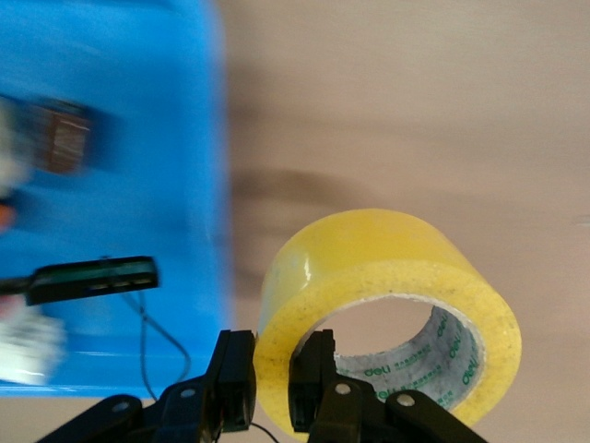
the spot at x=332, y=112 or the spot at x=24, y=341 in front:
The spot at x=332, y=112
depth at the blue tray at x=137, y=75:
22.8 cm
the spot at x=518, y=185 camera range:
26.7 cm
